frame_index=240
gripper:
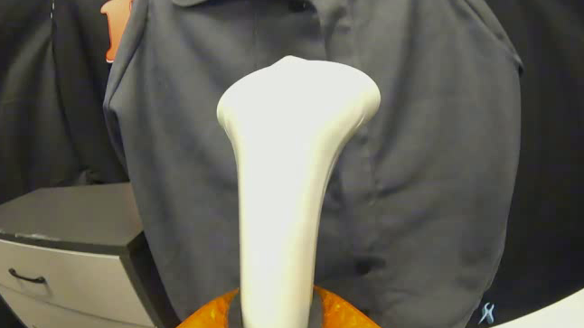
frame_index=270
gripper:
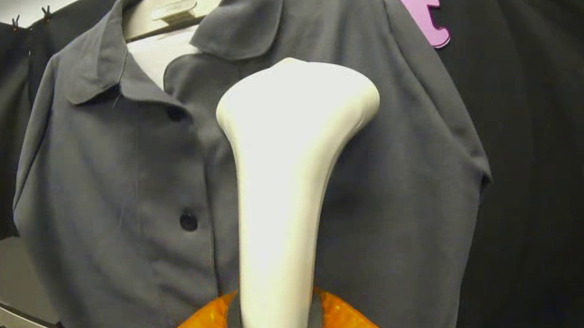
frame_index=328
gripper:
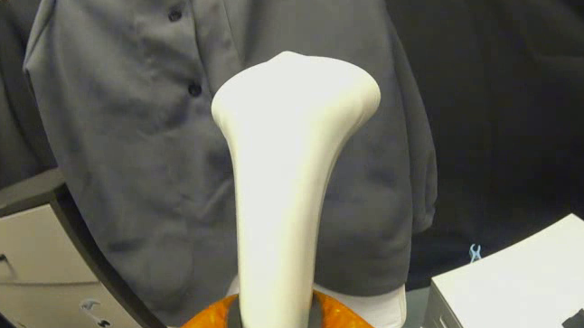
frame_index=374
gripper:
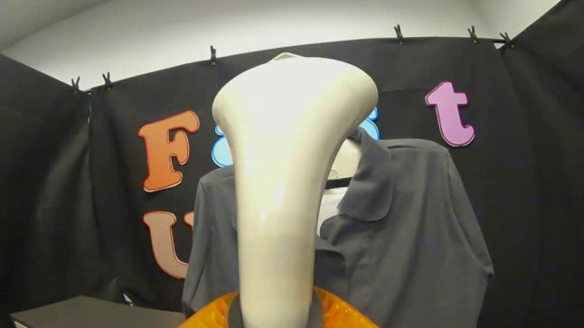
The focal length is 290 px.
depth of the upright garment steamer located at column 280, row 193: 11.6 centimeters
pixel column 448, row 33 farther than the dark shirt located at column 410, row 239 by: 131.0 centimeters
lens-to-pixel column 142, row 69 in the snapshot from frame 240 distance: 27.6 centimeters
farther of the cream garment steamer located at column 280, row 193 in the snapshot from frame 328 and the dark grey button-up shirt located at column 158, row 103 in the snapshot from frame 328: the dark grey button-up shirt
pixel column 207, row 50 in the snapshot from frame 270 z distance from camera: 20.2 centimeters
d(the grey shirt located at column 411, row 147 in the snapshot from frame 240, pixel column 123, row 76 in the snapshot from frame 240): 31.8 centimeters
